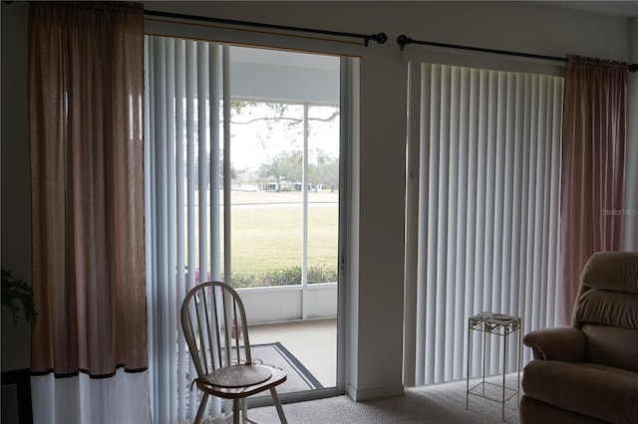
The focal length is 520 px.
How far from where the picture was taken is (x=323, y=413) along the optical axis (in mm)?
3176

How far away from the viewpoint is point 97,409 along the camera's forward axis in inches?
107

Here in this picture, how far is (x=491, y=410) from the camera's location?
10.7 feet

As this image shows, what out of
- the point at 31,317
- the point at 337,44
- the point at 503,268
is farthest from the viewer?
the point at 503,268

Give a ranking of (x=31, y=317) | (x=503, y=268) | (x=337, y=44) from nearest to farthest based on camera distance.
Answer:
(x=31, y=317), (x=337, y=44), (x=503, y=268)

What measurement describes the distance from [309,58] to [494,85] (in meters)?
1.28

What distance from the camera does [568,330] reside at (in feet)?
9.89

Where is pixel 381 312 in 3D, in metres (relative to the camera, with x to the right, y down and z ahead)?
(0.40, 0.65, 3.38)

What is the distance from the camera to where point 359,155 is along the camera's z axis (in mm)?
3262

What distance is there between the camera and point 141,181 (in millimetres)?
2725

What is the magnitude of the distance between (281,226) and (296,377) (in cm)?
124

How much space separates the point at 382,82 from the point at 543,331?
176 centimetres

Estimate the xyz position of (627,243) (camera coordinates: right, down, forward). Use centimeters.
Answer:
(235, 24, 400)

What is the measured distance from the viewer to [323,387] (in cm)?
352

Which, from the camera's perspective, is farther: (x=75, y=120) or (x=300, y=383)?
(x=300, y=383)

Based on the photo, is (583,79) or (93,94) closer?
(93,94)

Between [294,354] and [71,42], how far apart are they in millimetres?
2552

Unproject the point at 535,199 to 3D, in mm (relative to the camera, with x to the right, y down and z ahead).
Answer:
(1552, -89, 3756)

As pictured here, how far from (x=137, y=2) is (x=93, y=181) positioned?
0.95 meters

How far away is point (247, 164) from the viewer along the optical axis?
3.97 meters

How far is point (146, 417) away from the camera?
2.78 metres

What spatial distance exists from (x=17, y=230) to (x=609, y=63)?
3.96 meters

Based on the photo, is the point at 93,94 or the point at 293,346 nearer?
the point at 93,94
